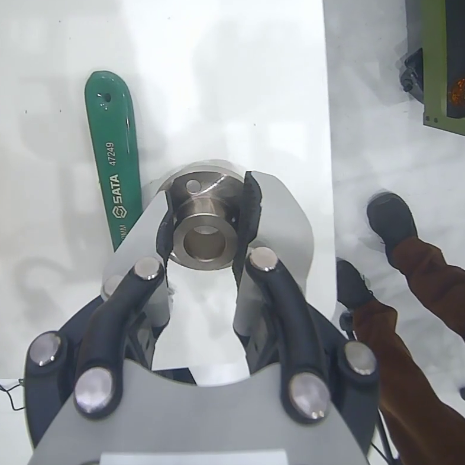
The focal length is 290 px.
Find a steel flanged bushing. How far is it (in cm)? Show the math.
Location: (204, 194)
Endpoints: (193, 268), (204, 165)
Apparent span = sqrt((204 - 193)**2 + (268 - 165)**2) = 104 px
Actual span ~ 4.7 cm
Distance from the camera = focal length * actual span / apparent span = 290 * 4.7 / 104 = 13.1 cm
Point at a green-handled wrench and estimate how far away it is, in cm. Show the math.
Location: (107, 94)
Endpoints: (96, 162), (137, 155)
Apparent span = sqrt((137 - 96)**2 + (162 - 155)**2) = 42 px
Actual span ~ 2.0 cm
Distance from the camera = focal length * actual span / apparent span = 290 * 2.0 / 42 = 13.8 cm
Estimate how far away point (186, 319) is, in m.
0.187
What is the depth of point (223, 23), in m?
0.120
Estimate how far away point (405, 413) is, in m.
0.537
